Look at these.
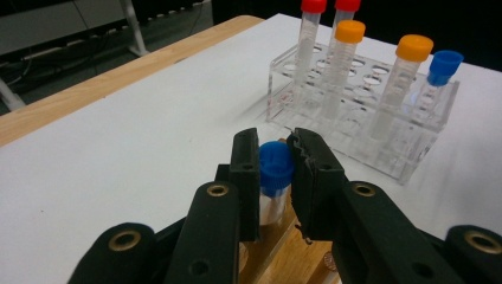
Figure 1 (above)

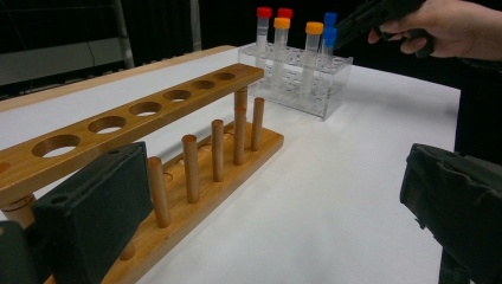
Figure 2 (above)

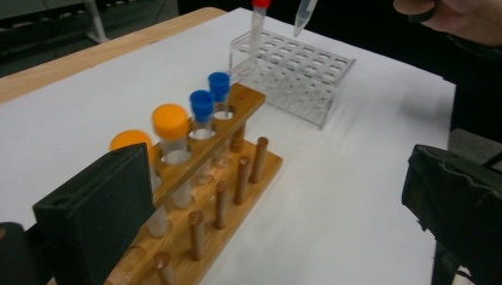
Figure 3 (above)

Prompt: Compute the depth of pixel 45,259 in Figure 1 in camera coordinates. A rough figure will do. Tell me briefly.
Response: Maybe 7 inches.

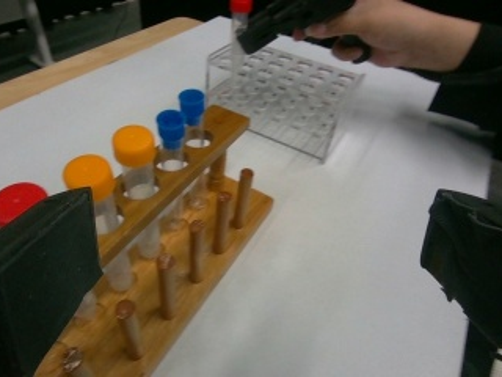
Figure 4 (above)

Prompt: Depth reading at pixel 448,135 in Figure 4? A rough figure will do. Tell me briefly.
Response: Depth: 17 inches.

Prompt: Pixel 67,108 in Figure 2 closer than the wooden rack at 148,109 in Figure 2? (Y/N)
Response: N.

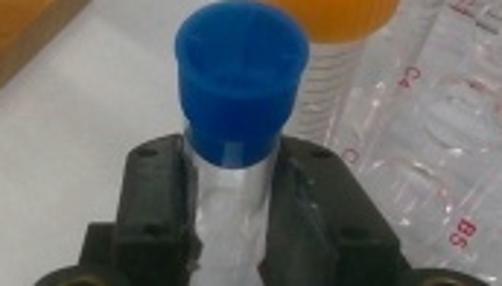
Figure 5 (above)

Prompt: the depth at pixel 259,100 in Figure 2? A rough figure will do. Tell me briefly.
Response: I'd say 9 inches.

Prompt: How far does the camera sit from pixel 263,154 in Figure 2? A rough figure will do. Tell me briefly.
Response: About 10 inches.

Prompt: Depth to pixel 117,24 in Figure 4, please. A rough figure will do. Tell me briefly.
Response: Close to 85 inches.

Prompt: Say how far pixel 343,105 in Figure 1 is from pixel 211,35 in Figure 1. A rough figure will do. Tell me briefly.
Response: Around 15 inches, point to point.

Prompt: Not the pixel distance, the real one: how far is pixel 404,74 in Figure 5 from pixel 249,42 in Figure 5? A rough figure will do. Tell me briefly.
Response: roughly 3 inches

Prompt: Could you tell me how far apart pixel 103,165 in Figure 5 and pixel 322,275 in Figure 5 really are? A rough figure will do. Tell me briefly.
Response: My estimate is 5 inches.

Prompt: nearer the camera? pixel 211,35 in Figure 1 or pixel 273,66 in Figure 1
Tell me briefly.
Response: Going with pixel 273,66 in Figure 1.

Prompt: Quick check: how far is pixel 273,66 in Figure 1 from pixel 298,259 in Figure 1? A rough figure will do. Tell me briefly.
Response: Approximately 7 inches.

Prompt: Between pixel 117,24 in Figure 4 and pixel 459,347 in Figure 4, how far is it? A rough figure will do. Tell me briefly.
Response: Roughly 97 inches.

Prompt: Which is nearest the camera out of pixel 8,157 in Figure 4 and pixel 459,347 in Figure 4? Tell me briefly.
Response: Pixel 459,347 in Figure 4, it seems.

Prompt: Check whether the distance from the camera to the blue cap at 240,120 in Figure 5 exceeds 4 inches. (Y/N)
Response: N.

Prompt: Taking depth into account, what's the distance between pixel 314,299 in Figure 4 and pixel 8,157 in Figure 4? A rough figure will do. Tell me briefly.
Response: That's roughly 12 inches.

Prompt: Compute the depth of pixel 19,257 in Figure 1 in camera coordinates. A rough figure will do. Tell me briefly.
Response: 7 inches or so.

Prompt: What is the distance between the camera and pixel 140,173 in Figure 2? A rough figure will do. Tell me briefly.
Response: Depth: 3 inches.

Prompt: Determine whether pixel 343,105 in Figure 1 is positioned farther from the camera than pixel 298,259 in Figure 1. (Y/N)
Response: Y.

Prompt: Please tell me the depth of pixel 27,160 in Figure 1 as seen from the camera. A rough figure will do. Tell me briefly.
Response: 10 inches from the camera.

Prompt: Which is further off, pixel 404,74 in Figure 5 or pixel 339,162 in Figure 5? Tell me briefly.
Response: Probably pixel 404,74 in Figure 5.

